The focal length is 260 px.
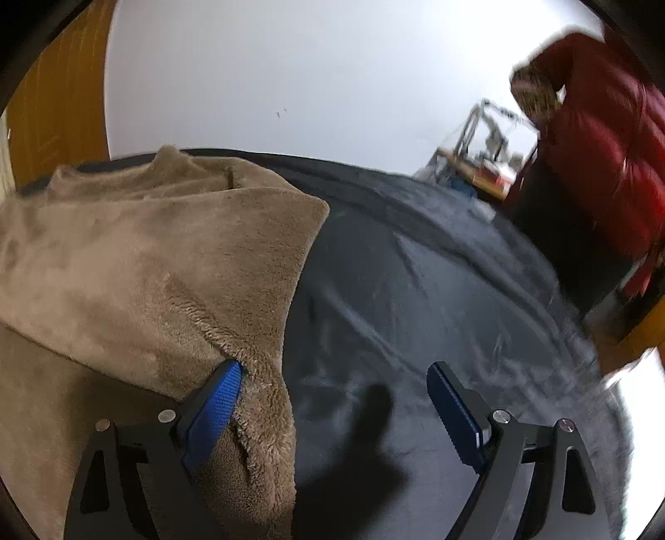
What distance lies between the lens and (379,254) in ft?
0.737

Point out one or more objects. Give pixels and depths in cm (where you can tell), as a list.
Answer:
- red jacket [603,166]
- dark cover [416,291]: 20.2 cm

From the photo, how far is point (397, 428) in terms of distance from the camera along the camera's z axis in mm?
124

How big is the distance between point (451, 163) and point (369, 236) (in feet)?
4.358

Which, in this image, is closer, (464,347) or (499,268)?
(464,347)

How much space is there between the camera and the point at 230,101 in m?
1.023

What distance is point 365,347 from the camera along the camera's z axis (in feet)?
0.514

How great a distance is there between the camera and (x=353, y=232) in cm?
24.1

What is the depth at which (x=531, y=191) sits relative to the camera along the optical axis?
0.403m

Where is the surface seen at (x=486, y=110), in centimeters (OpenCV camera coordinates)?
(89.3, -104.8, 103.2)

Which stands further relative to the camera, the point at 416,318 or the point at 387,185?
the point at 387,185

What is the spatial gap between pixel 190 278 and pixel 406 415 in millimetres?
148

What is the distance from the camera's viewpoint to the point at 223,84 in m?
0.936

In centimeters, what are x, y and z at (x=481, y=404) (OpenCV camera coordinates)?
(5.3, 4.2, 7.5)

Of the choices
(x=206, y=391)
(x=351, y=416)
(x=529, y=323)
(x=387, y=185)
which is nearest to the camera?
(x=206, y=391)

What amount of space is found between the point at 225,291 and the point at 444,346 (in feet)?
0.493

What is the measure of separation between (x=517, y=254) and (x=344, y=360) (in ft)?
1.057

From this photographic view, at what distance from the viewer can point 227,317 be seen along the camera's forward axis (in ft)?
0.396
